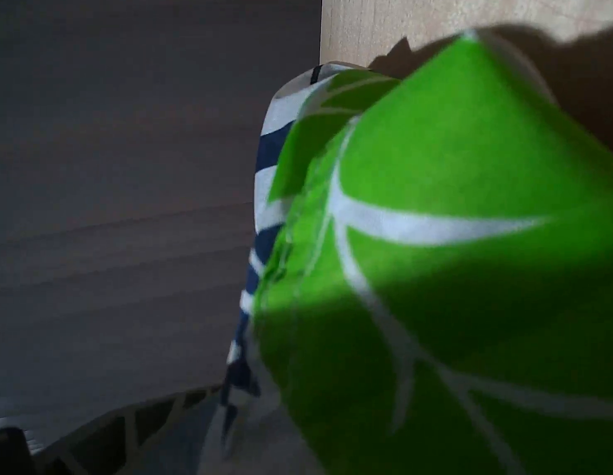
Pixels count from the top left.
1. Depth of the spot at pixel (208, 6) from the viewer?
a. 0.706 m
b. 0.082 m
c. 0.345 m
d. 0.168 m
a
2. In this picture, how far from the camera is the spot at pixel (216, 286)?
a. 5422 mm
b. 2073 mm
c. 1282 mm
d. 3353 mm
c
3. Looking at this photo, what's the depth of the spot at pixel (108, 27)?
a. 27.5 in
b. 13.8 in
a
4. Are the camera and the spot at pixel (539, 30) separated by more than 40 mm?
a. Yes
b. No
a
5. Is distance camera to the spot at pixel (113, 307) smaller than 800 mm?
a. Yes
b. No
b
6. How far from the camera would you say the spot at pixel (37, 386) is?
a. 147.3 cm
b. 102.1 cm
a
